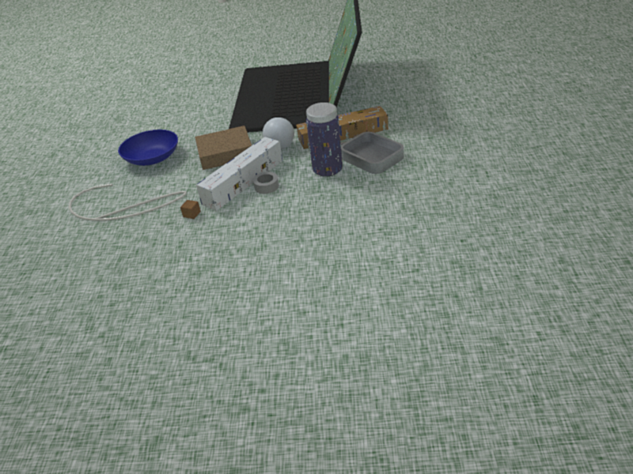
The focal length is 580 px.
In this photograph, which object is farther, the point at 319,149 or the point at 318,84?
the point at 318,84

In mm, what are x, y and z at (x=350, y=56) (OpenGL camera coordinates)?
(71, 372, -1188)

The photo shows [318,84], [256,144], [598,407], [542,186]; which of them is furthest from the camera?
[318,84]

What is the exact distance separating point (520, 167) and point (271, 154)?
482 mm

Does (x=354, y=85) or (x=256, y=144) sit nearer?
(x=256, y=144)

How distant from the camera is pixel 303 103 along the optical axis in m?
1.364

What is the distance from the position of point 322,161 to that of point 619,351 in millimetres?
599

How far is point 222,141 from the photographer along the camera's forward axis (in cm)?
122.0

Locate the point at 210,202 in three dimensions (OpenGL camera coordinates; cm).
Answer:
(-19.7, 6.4, -107.6)

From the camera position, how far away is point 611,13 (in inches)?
64.19

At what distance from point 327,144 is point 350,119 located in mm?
172

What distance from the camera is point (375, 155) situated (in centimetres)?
117.1

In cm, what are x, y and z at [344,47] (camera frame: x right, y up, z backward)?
(6.3, 42.7, -129.6)

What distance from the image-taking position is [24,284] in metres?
0.974

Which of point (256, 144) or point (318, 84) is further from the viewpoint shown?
point (318, 84)

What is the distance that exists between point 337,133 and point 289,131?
5.89 inches

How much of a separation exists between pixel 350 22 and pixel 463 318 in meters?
0.780

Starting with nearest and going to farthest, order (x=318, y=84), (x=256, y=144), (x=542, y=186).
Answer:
(x=542, y=186) → (x=256, y=144) → (x=318, y=84)

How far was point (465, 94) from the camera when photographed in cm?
134.2

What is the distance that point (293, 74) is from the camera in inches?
58.92

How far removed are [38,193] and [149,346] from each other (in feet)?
1.794

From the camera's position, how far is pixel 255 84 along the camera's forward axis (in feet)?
4.845

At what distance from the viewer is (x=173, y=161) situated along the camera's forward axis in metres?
1.240
